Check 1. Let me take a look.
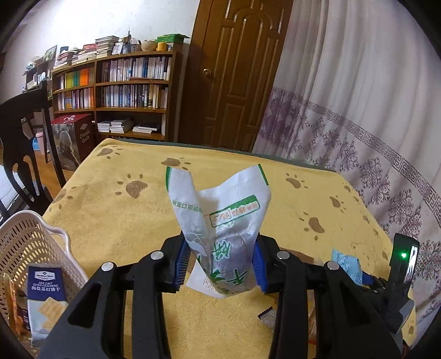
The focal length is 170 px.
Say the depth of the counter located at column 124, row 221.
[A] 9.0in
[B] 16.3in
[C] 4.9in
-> A
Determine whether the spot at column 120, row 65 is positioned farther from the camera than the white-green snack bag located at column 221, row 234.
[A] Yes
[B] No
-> A
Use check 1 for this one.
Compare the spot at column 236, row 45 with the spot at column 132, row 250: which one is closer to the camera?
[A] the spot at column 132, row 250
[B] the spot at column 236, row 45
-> A
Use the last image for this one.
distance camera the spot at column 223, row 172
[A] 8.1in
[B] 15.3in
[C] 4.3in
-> B
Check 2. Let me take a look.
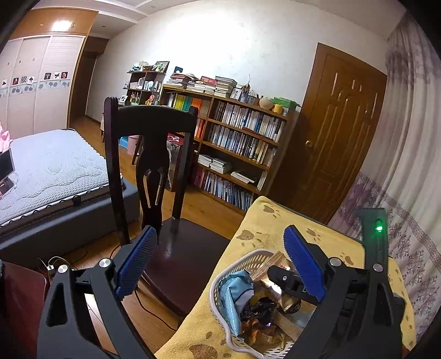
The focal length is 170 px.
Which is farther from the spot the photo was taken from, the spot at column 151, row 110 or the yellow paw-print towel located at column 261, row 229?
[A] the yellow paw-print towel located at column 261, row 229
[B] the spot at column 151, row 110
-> B
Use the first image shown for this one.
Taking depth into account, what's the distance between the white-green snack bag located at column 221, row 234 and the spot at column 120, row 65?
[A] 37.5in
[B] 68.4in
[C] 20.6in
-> B
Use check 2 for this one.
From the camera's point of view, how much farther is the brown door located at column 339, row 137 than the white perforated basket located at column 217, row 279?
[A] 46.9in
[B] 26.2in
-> A
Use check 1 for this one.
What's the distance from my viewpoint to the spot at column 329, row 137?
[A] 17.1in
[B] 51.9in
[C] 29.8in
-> C
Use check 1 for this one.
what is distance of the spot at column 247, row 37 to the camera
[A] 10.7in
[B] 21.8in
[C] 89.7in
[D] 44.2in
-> D
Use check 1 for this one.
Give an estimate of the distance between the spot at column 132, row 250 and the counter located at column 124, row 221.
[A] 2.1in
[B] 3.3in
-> A
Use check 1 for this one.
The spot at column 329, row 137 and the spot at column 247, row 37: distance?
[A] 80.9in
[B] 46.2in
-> B
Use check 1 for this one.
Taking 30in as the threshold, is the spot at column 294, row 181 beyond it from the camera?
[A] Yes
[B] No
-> B
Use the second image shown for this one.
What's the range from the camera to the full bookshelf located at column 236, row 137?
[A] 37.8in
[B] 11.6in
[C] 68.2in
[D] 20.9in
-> C
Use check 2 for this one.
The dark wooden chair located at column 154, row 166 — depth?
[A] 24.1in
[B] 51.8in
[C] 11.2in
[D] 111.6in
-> A
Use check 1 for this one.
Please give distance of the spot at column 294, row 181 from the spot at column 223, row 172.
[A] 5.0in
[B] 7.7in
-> B
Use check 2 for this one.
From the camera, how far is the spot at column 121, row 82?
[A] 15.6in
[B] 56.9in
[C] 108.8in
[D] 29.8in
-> C
